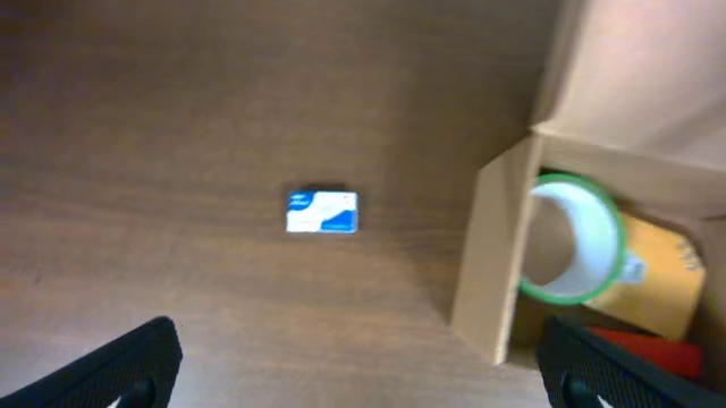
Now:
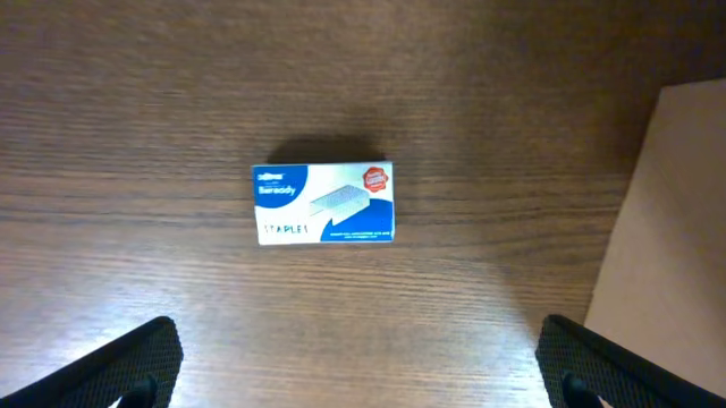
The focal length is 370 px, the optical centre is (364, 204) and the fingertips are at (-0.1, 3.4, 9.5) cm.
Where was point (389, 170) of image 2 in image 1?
[355, 196]
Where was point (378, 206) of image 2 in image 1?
[348, 213]
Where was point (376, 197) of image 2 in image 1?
[347, 209]
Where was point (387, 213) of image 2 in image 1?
[352, 217]
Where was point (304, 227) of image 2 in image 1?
[311, 222]
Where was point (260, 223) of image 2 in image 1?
[289, 219]
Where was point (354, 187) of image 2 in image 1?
[337, 203]
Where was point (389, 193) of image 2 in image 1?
[354, 207]
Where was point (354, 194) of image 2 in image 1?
[337, 206]
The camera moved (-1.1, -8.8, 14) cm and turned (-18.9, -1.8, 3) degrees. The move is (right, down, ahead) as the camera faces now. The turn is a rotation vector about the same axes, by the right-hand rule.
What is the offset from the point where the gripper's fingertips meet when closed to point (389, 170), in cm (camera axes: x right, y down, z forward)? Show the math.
Same point in image 1: (355, 196)
Lens distortion: small
With the camera's turn undone = (355, 196) rotated by (18.9, 1.8, -3) degrees = (363, 69)
Disparity in y = 69 - 170 = -101 px
Pixels from centre = 69 - 204 = -135 px
Depth = (focal length * move down - pixels from centre * move ahead) / disparity = (370 * (-8.8) - (-135) * 14) / (-101) = (-3256 - (-1890)) / (-101) = -1366 / (-101) = 13.5 cm
Right of the camera = (x - centre x) * depth / focal length = (389 - 364) * 13.5 / 370 = 0.9 cm
Down from the camera = (y - centre y) * depth / focal length = (170 - 204) * 13.5 / 370 = -1.2 cm
From the fingertips = (right, down, depth) - fingertips = (0.9, -1.2, 13.5) - (-0.1, 3.4, 9.5) = (1.0, -4.6, 4.0) cm
If I closed now, would that point be between the fingertips? no
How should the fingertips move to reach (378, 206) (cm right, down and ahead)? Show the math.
Same point in image 1: (348, 213)
Lens distortion: small
With the camera's turn undone = (348, 213) rotated by (18.9, 1.8, -3) degrees = (356, 88)
Disparity in y = 88 - 206 = -118 px
Pixels from centre = 88 - 204 = -116 px
Depth = (focal length * move down - pixels from centre * move ahead) / disparity = (370 * (-8.8) - (-116) * 14) / (-118) = (-3256 - (-1624)) / (-118) = -1632 / (-118) = 13.8 cm
Right of the camera = (x - centre x) * depth / focal length = (378 - 364) * 13.8 / 370 = 0.5 cm
Down from the camera = (y - centre y) * depth / focal length = (206 - 204) * 13.8 / 370 = 0.1 cm
From the fingertips = (right, down, depth) - fingertips = (0.5, 0.1, 13.8) - (-0.1, 3.4, 9.5) = (0.6, -3.3, 4.3) cm
If I closed now, would that point be between the fingertips? no
